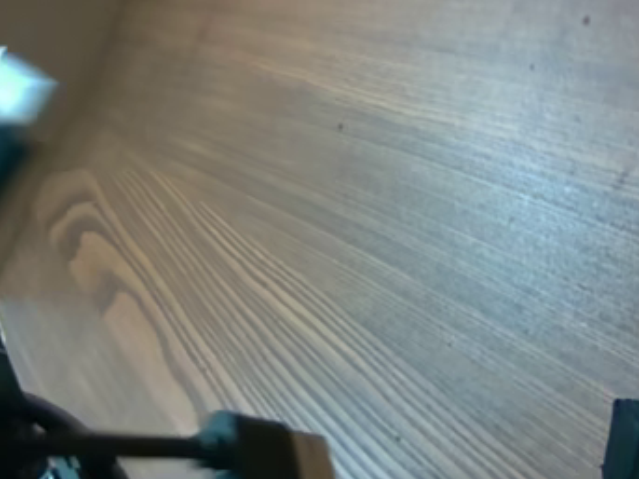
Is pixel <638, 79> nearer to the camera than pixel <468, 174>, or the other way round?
Pixel <638, 79>.
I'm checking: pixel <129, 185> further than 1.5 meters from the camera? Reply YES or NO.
NO.
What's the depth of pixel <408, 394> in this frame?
0.322 meters.
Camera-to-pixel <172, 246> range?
0.534 meters.
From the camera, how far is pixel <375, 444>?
0.328 meters.
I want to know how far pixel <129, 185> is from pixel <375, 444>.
0.414 meters.
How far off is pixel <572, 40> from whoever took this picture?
0.308 meters.
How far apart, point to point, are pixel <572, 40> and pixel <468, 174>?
0.088 meters.
